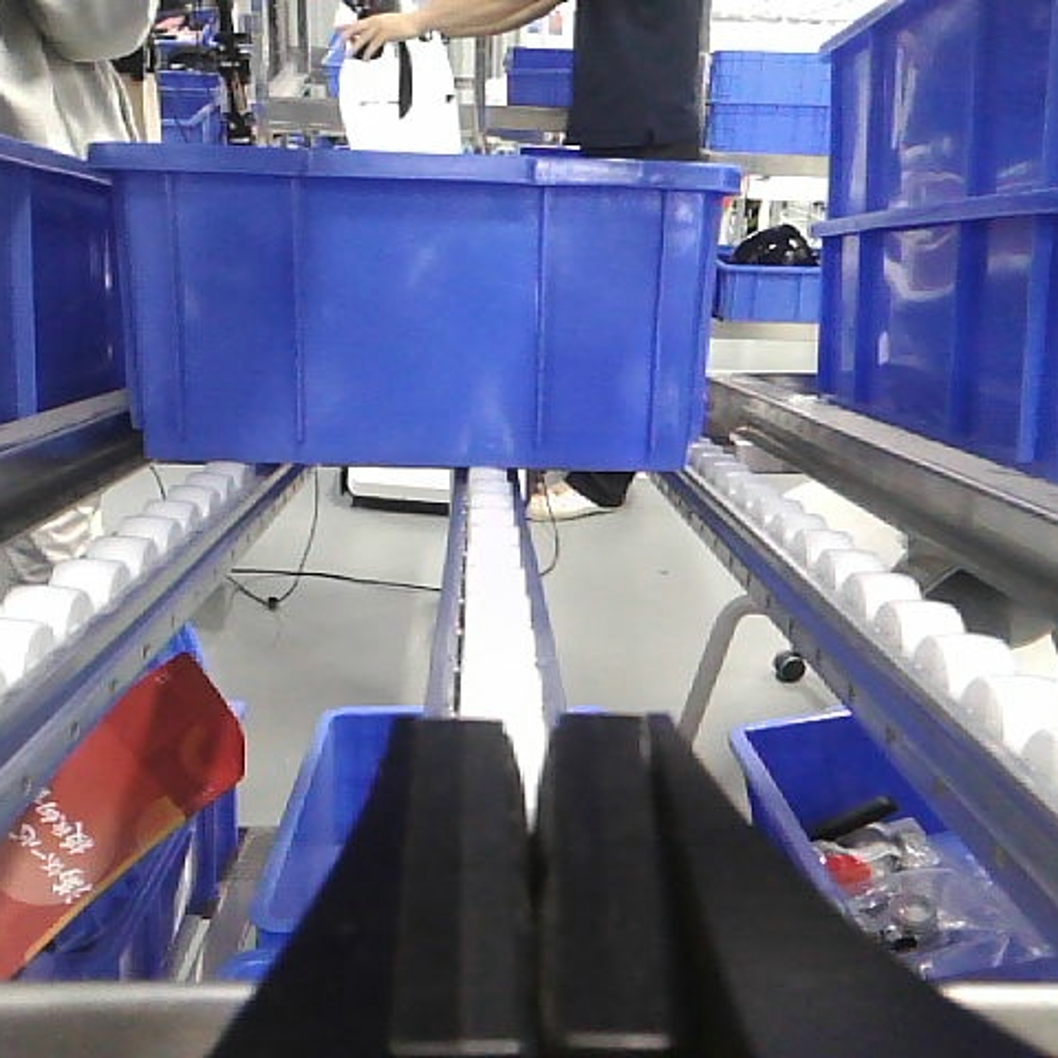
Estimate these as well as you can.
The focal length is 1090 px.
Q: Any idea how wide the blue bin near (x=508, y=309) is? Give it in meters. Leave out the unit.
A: 0.169
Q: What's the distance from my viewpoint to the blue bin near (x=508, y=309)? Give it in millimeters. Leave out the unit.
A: 615
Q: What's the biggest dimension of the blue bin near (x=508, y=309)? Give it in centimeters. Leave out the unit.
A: 33.3
